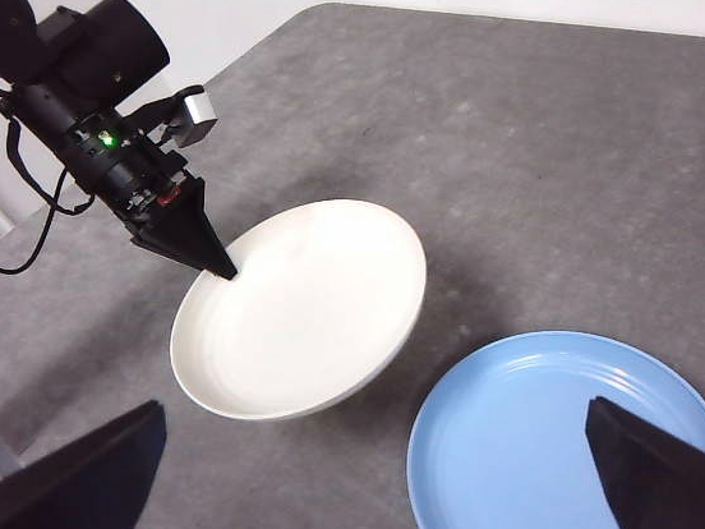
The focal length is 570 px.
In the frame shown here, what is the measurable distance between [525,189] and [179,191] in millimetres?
332

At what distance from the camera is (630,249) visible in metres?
0.48

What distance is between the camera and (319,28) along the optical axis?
0.93 meters

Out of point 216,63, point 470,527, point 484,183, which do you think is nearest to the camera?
point 470,527

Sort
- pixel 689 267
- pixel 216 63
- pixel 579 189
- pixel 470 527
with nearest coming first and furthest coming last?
pixel 470 527
pixel 689 267
pixel 579 189
pixel 216 63

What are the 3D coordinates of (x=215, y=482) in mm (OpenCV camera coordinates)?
(-105, 167, 443)

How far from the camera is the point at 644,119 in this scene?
0.59 m

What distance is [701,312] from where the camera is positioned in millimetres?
428

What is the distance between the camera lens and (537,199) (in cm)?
55.4

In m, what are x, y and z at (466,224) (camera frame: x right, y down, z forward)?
(0.111, -0.039, 0.557)

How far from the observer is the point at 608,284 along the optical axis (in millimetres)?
468

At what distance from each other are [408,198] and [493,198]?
89 mm

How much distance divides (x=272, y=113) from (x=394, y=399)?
19.17 inches

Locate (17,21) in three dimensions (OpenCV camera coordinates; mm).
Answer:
(-206, -150, 367)

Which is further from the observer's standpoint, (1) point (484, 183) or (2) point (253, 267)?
(1) point (484, 183)

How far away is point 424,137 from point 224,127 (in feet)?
0.96

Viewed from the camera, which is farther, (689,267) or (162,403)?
(162,403)

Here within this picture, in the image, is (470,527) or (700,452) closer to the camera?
(700,452)

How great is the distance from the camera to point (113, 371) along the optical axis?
1.805ft

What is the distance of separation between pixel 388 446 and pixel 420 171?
12.52 inches

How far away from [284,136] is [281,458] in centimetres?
44.2

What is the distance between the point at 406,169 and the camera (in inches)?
25.11

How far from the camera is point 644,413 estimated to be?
1.273 feet
